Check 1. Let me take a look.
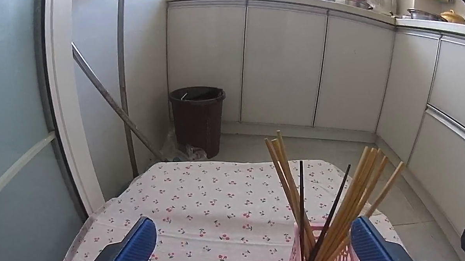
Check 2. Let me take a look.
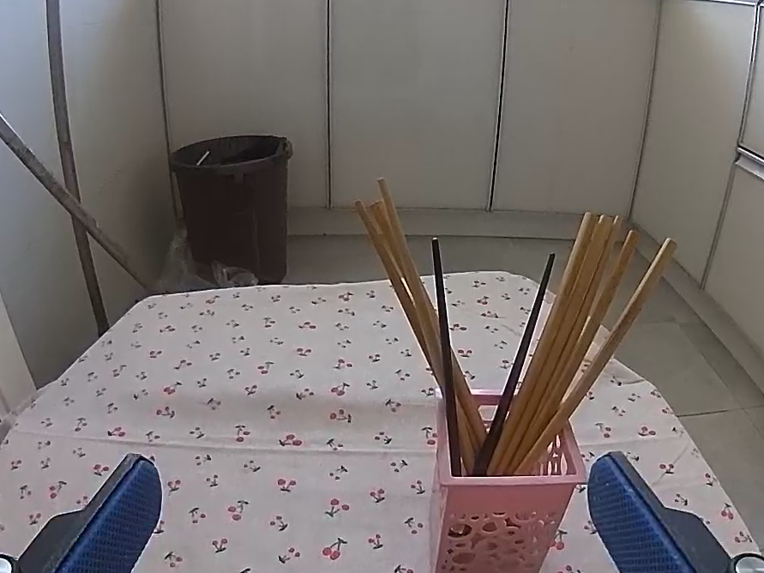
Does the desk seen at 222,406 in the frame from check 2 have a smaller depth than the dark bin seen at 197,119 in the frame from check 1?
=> Yes.
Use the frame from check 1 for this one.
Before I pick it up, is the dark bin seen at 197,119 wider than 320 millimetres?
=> No.
